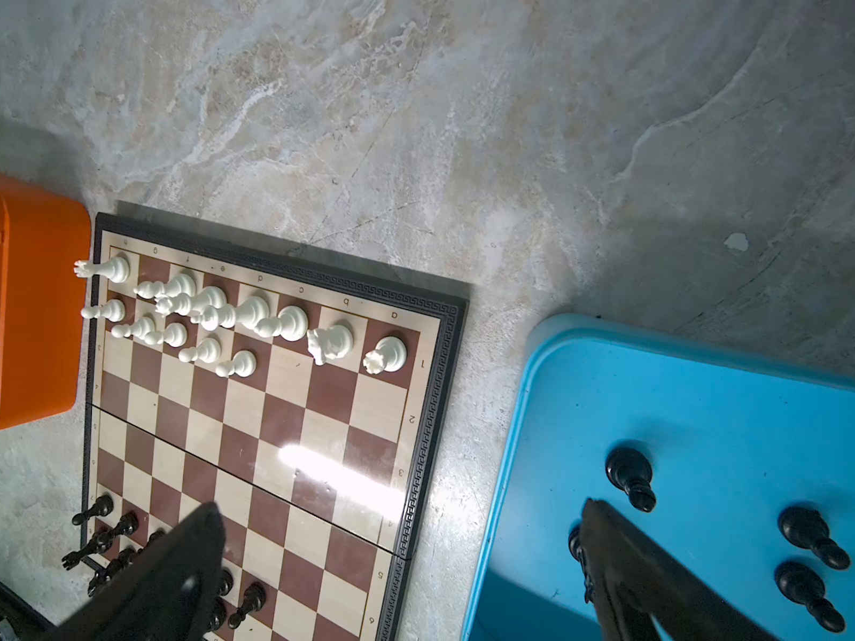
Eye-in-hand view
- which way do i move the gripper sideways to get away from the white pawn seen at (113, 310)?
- right
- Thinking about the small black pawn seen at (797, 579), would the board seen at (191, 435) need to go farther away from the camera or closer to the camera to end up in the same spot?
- closer
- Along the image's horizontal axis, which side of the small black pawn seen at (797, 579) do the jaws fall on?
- left
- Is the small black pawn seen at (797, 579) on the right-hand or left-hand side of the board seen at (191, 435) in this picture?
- right
